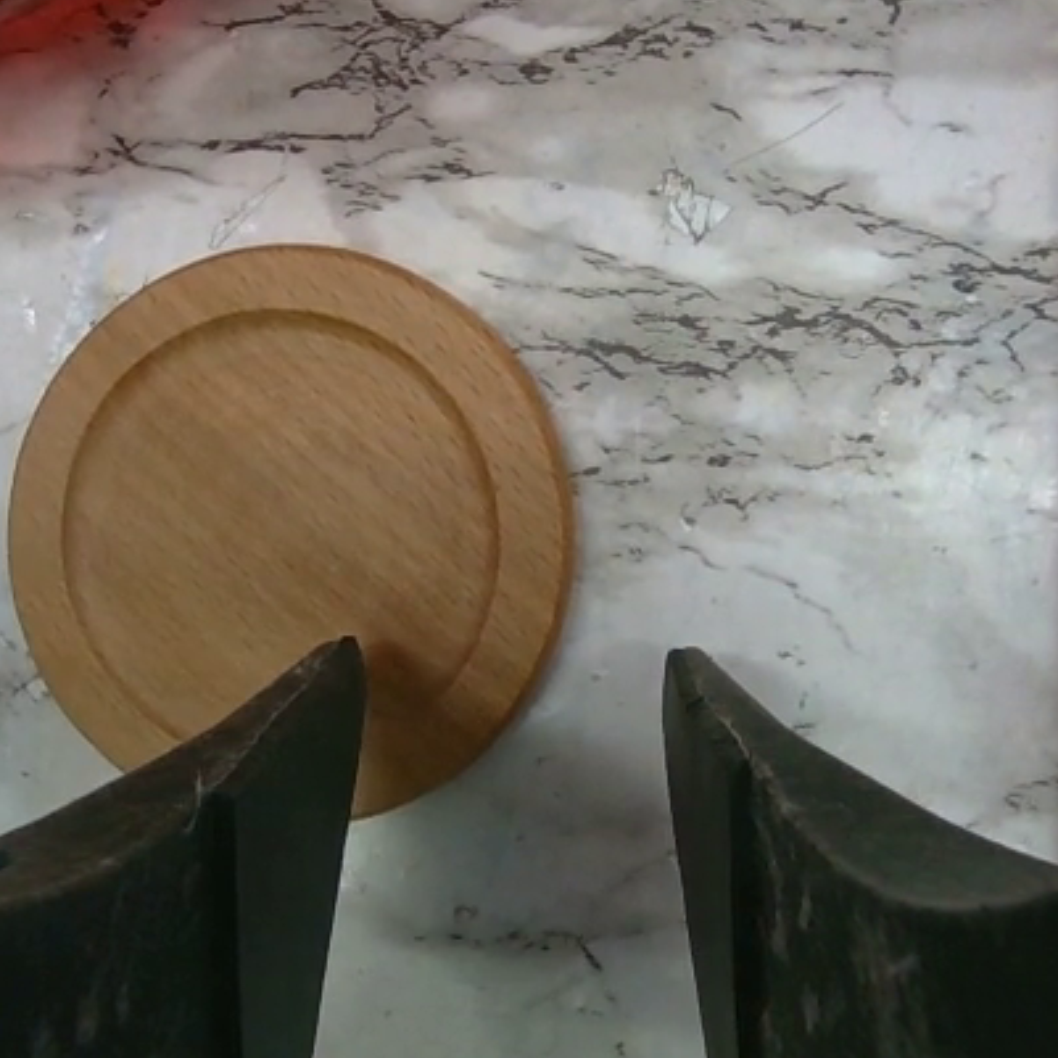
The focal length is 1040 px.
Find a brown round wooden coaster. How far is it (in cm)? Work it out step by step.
Location: (291, 455)
Endpoints: (20, 465), (571, 577)
Apparent span = √((571 - 20)² + (577 - 465)²) = 562 px
Physical span ≈ 9.0 cm
Distance = focal length · physical span / apparent span = 1040 · 9.0 / 562 = 16.7 cm
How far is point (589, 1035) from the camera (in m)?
0.161
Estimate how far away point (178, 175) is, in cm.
16.7
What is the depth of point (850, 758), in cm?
15.6
